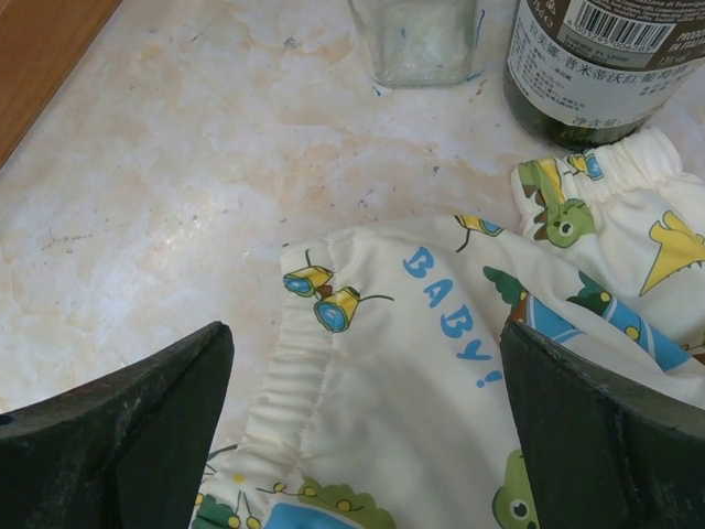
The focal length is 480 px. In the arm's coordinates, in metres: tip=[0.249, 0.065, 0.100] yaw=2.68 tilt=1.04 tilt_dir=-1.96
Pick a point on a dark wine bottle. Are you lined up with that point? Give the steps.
Dark wine bottle: at (604, 54)
Going straight down, the gripper lands at: (386, 337)
Gap right in the image ≈ 0.076 m
Gap up in the image ≈ 0.088 m
Image right, in the arm's axes = (cos(yaw), sin(yaw)) = (cos(2.68), sin(2.68)) = (-0.895, 0.445)
Image up, in the arm's axes = (-sin(yaw), cos(yaw)) = (-0.445, -0.895)
Move = gap right × image right + gap up × image up = 0.076 × (-0.895, 0.445) + 0.088 × (-0.445, -0.895) = (-0.107, -0.045) m
Goal = tip + move = (0.249, 0.065) + (-0.107, -0.045) = (0.142, 0.020) m
Length of the move = √((-0.107)² + (-0.045)²) = 0.116 m
Lined up (within 0.02 m)? 0.116 ≥ 0.02, so no
